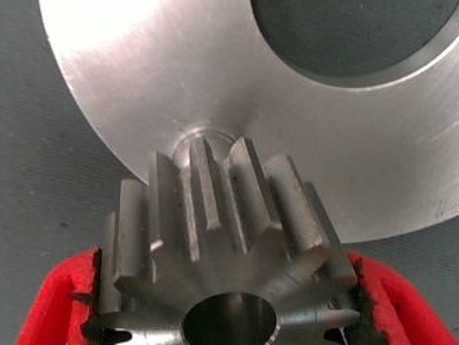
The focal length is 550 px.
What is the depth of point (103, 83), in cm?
12.6
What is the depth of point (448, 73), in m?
0.128
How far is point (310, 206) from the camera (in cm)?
8.4
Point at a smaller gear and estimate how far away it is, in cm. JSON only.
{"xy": [228, 278], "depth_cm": 8.0}
